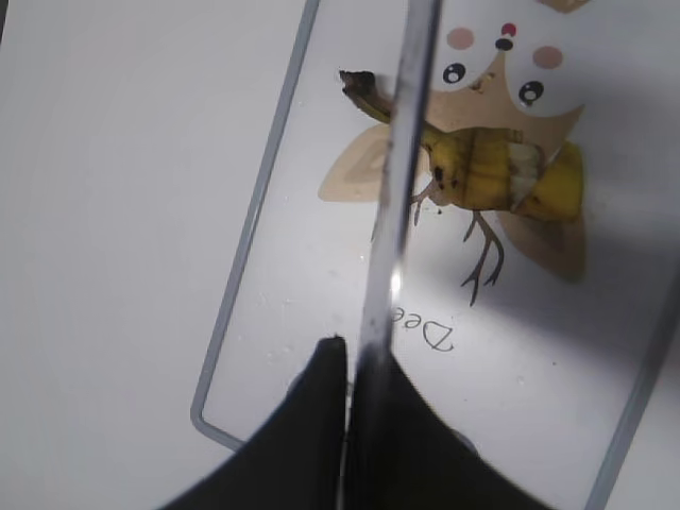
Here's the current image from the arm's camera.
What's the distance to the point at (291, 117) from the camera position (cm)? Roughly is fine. 29 centimeters
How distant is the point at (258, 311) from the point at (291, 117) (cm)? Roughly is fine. 11 centimeters
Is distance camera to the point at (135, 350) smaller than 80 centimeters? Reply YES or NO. YES
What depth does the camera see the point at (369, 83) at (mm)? 251 millimeters
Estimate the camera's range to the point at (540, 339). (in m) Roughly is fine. 0.26 meters
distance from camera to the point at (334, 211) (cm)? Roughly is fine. 28 centimeters
